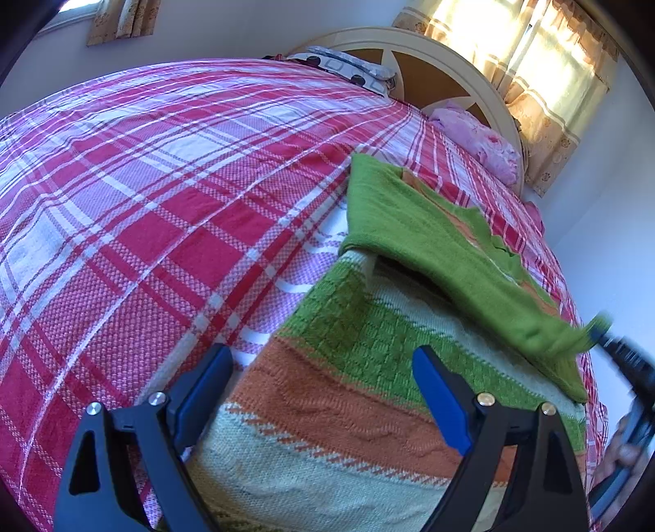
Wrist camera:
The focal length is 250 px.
Question: the camera and the spot at (287, 339) less than 5 centimetres apart?
Answer: no

Question: Does the camera see the spot at (194, 171) at a greater distance than the spot at (431, 473)?
Answer: yes

Question: Does the camera see the spot at (226, 174) from a shorter distance than the spot at (400, 360)?
Answer: no

